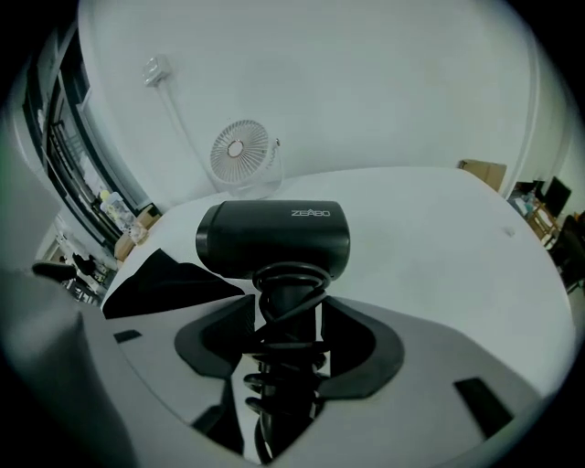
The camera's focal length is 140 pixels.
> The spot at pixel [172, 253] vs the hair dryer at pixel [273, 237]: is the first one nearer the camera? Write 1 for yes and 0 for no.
0
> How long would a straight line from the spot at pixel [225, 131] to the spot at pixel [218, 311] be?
Approximately 34.3cm.
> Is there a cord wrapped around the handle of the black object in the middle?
Yes, a black cord is coiled around its handle.
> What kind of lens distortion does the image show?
Wide-angle fisheye distortion with dark corners
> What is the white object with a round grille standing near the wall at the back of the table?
It is a small electric fan.
